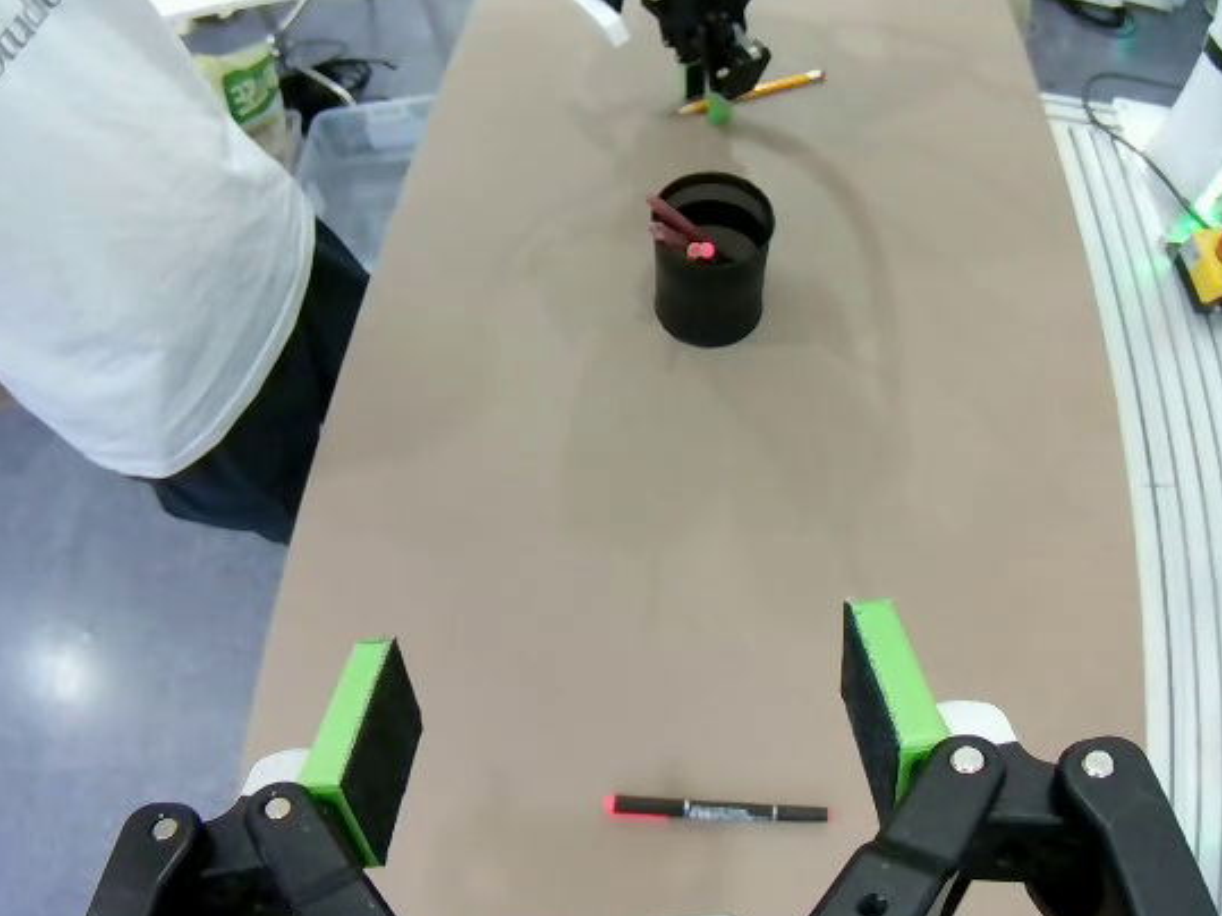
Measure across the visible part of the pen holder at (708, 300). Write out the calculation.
Physical size ≈ 12.5 cm
Edges: (700, 346), (722, 173)
Size in the image = √((722 − 700)² + (346 − 173)²) = 174 px
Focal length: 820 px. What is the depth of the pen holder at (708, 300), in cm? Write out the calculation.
Distance from the camera = focal length × physical size ÷ size in the image = 820 × 12.5 ÷ 174 = 58.9 cm
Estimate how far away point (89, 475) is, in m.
1.66
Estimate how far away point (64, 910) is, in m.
1.21
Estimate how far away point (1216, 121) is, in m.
0.69
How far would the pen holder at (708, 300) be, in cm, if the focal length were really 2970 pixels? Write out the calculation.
Distance from the camera = focal length × physical size ÷ size in the image = 2970 × 12.5 ÷ 174 = 213.4 cm
